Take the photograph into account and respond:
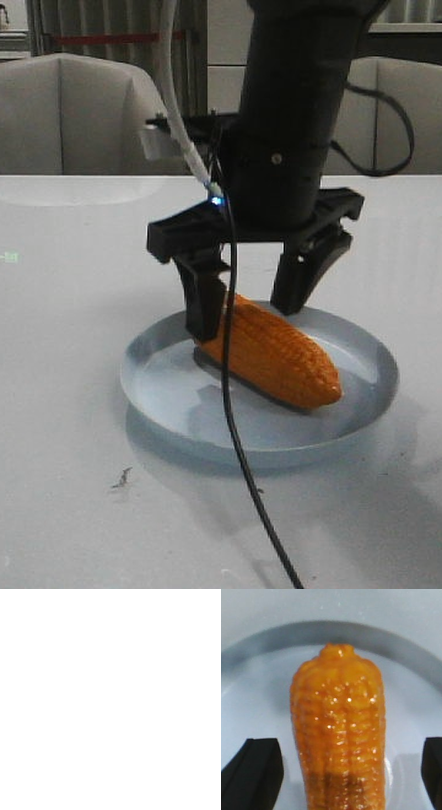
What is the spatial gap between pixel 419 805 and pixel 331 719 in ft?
0.30

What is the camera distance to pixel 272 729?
0.16 meters

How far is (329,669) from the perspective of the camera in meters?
0.11

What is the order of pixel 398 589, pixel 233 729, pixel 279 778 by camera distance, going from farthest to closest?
1. pixel 233 729
2. pixel 398 589
3. pixel 279 778

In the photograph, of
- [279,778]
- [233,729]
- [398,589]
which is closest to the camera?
[279,778]

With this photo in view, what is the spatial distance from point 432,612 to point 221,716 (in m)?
0.12

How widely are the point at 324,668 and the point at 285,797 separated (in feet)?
0.29

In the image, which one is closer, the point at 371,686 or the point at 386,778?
the point at 371,686

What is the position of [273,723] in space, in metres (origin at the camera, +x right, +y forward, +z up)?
(-0.031, 0.158, -0.013)

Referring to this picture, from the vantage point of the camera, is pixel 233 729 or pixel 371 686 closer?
pixel 371 686

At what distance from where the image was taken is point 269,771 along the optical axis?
0.326 ft

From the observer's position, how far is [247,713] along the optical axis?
6.20 inches

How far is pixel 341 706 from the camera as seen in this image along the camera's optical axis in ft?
0.37

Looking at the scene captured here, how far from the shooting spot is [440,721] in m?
0.15

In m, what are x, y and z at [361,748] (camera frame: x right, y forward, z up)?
(0.012, 0.116, -0.020)

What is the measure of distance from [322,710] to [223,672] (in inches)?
2.83

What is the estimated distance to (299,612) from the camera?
0.14 meters

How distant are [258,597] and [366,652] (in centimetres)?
6.2

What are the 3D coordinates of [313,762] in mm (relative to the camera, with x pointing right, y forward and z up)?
(-7, 121, -26)

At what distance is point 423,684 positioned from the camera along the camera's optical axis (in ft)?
0.49

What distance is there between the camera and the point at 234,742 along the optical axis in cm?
16.2

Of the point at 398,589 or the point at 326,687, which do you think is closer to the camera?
the point at 326,687

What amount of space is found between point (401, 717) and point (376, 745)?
0.04 m
